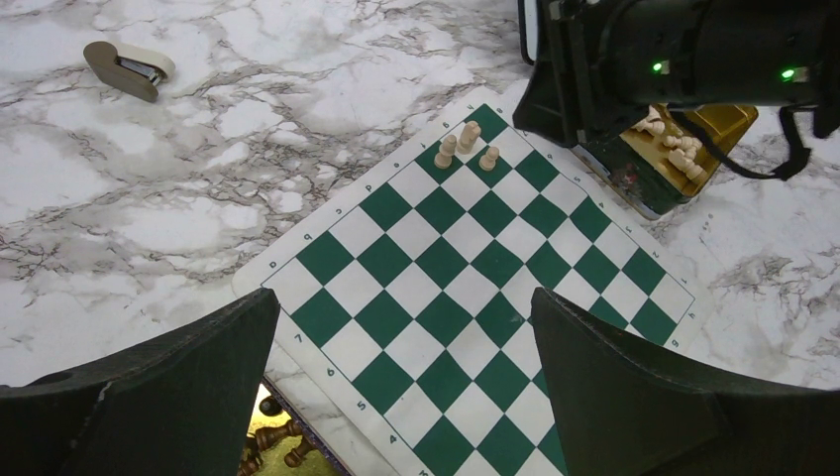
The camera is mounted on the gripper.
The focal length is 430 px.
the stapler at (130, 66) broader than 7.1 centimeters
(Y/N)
N
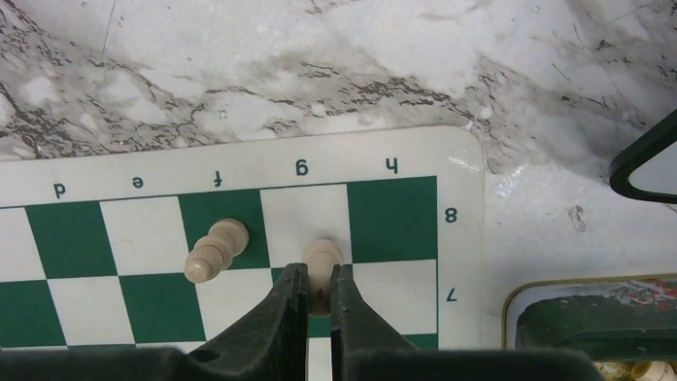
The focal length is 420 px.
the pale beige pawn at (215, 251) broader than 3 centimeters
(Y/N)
N
